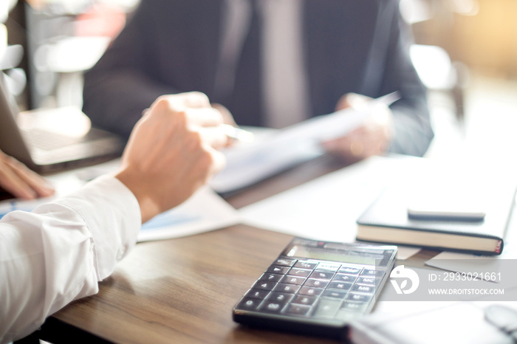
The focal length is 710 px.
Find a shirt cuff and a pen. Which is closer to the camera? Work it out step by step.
Shirt cuff: at (107, 219), depth ~ 60.7 cm
Pen: at (238, 133), depth ~ 93.8 cm
Compare the depths: 60.7 < 93.8
Closer to the camera: shirt cuff
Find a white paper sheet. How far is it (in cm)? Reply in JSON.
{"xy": [289, 147], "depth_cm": 88.4}
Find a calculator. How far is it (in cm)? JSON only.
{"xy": [317, 288], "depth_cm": 55.7}
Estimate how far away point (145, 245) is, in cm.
67.7
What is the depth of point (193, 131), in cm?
68.2
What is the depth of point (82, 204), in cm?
60.3
